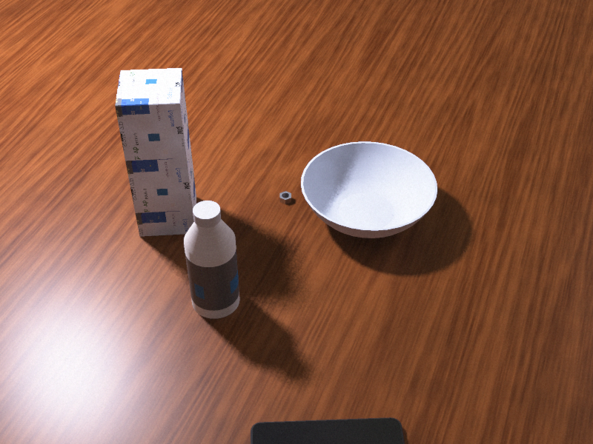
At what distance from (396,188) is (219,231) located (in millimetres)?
325

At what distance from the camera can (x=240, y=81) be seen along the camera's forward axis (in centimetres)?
131.6

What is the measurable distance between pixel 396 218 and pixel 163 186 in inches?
12.33

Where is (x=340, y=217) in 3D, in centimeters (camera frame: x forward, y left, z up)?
(106.8, -6.0, 0.6)

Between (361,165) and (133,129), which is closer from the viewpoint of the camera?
(133,129)

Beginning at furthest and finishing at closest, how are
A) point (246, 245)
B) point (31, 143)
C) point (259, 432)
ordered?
point (31, 143)
point (246, 245)
point (259, 432)

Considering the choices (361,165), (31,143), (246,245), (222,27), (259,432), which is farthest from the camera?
(222,27)

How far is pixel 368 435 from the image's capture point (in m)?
0.821

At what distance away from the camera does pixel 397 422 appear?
0.832 m

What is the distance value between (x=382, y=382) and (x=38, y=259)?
0.467m

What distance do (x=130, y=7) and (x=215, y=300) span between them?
790mm

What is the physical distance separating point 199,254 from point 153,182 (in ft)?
0.512

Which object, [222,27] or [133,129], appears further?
[222,27]

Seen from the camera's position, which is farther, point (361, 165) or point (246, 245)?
point (361, 165)

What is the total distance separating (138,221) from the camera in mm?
1027

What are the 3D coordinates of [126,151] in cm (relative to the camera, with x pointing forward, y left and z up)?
(94.8, 20.4, 8.5)

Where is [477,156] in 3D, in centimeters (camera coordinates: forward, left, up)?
(117.1, -26.8, 9.7)

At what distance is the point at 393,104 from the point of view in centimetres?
126.7

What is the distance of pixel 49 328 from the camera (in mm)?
934

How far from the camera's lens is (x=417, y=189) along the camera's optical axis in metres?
1.077

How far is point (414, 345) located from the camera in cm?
91.6

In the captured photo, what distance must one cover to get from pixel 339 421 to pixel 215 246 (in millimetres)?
231

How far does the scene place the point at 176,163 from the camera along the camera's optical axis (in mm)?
966
